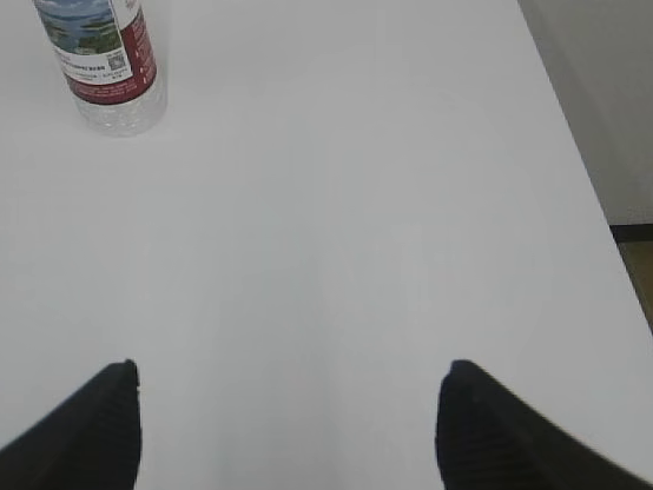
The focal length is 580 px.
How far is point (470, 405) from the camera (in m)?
0.099
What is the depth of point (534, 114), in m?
0.440
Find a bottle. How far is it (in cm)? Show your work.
Location: (100, 40)
Edges: (64, 72), (151, 47)
Size in the image = sqrt((151 - 64)^2 + (72 - 47)^2) = 91 px
Real size ≈ 5.8 cm
Distance from the camera = focal length * real size / size in the image = 580 * 5.8 / 91 = 37.0 cm
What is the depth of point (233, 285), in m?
0.365
